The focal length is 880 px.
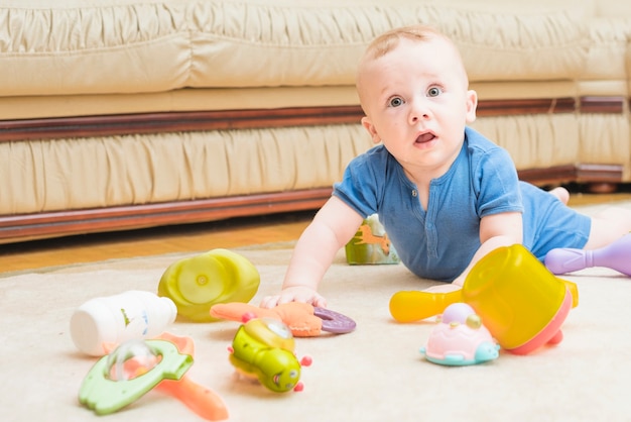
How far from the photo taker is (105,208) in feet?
5.62

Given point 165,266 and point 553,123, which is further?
point 553,123

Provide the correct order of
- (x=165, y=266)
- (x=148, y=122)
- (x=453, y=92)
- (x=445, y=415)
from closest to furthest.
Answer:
(x=445, y=415)
(x=453, y=92)
(x=165, y=266)
(x=148, y=122)

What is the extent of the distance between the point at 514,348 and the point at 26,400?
0.47 metres

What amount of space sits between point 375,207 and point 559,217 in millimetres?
314

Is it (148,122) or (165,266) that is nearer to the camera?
(165,266)

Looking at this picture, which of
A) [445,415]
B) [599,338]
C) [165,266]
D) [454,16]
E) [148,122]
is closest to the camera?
[445,415]

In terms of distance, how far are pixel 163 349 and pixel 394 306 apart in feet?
1.06

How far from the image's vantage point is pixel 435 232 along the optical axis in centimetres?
124

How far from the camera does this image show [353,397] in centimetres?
78

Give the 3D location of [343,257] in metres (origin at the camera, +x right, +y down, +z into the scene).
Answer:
(0.05, 0.08, 1.55)

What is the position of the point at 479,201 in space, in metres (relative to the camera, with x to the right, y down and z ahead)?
(0.23, -0.01, 1.21)

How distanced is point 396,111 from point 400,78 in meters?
0.04

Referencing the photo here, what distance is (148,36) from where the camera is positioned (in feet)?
5.42

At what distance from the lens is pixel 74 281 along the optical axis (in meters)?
1.34

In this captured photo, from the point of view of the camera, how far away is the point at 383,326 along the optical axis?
3.39 feet

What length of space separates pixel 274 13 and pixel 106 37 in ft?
1.20

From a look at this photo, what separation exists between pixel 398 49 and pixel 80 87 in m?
0.71

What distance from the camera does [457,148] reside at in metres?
1.22

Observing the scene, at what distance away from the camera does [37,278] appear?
1.36 m

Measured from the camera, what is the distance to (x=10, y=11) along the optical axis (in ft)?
5.11

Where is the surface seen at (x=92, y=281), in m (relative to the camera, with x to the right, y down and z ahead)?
(-0.34, 0.11, 1.34)

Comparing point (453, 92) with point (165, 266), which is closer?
point (453, 92)
